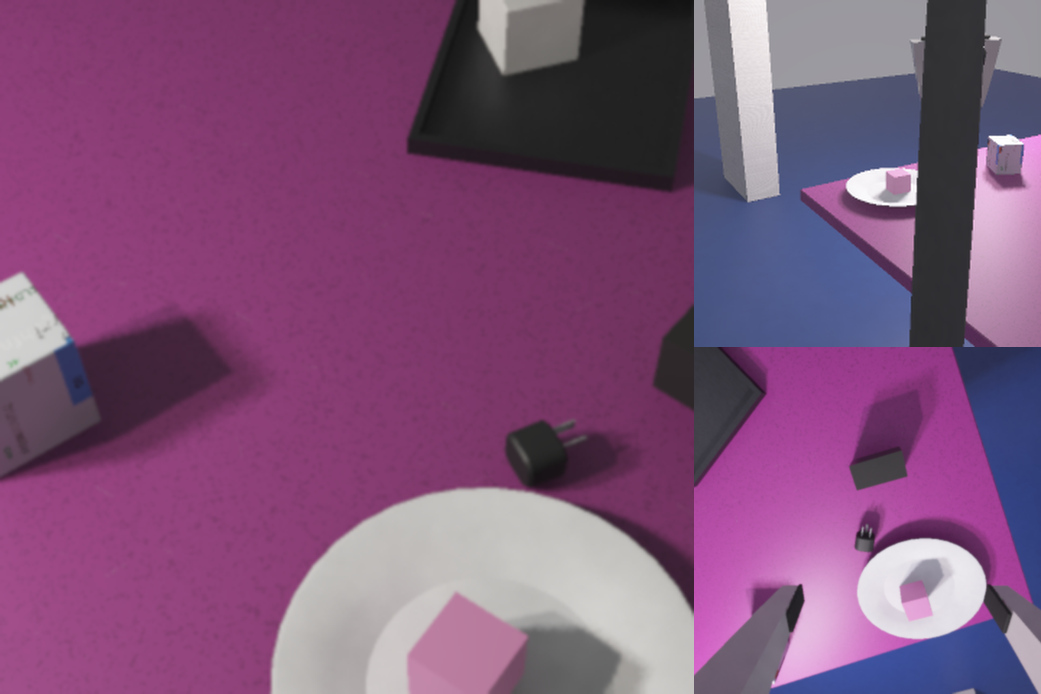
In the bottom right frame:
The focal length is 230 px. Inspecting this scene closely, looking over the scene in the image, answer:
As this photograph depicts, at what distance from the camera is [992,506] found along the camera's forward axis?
351mm

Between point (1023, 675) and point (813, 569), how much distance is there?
72.87 inches

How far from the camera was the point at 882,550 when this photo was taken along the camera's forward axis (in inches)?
15.39

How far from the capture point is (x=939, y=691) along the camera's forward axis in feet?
5.346

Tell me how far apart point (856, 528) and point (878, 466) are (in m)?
0.125

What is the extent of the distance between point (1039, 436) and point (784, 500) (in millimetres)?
1043

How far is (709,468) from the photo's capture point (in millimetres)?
343

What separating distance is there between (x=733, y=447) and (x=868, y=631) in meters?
0.413

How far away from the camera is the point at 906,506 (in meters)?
0.357

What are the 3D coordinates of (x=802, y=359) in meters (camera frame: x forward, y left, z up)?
(0.283, 0.082, 0.201)

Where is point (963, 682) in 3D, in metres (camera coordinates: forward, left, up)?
(1.576, -0.668, -1.126)

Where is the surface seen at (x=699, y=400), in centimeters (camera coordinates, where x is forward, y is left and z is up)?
(30.5, 22.4, 16.0)

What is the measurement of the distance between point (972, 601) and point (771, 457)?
0.414 meters

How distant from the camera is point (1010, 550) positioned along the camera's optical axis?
0.380 meters

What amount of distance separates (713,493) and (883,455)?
0.912 ft

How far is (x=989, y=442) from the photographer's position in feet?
3.068

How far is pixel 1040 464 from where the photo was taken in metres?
0.961

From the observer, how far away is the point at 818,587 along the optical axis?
0.431 metres
